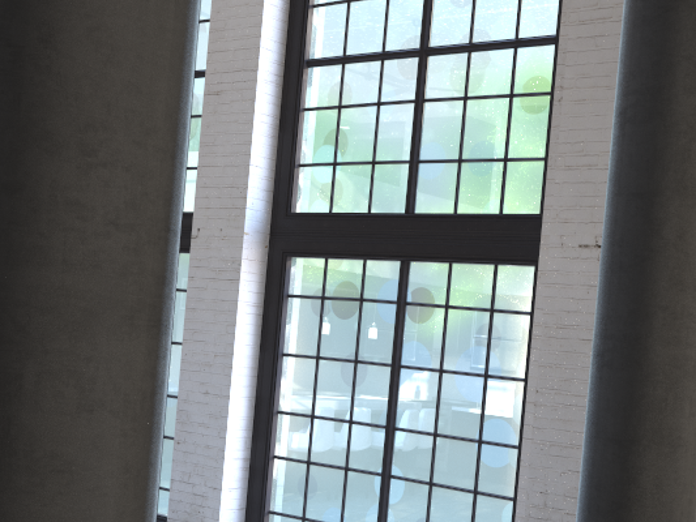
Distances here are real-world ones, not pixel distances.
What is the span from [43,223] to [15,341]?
0.25 m

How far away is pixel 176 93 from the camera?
2615 mm

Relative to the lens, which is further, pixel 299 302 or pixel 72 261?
pixel 299 302

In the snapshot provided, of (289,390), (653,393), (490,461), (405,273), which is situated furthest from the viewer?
(289,390)

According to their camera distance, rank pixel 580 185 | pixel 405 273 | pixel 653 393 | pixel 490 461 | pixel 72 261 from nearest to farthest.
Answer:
1. pixel 72 261
2. pixel 653 393
3. pixel 580 185
4. pixel 490 461
5. pixel 405 273

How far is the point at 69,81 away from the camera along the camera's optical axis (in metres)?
2.45

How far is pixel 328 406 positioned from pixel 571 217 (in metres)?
2.42

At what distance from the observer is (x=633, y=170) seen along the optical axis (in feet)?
16.0

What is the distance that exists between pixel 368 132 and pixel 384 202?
20.8 inches

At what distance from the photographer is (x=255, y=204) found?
27.9ft

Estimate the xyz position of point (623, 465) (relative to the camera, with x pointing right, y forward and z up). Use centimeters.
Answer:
(116, 476, -86)

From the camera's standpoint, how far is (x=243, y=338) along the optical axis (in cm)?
843

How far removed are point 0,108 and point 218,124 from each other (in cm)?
629

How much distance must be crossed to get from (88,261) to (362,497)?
5.69 m

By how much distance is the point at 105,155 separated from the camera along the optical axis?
247 centimetres

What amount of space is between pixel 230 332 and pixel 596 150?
309 cm

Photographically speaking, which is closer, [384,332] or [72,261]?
[72,261]

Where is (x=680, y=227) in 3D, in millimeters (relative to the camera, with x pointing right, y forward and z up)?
(1390, 4784, 141)

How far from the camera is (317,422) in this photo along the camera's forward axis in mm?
8199

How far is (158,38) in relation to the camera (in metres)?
2.55

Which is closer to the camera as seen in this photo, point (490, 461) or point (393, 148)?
point (490, 461)

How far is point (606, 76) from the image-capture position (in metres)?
6.64

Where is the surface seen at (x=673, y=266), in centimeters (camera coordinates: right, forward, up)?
(136, 478, -2)
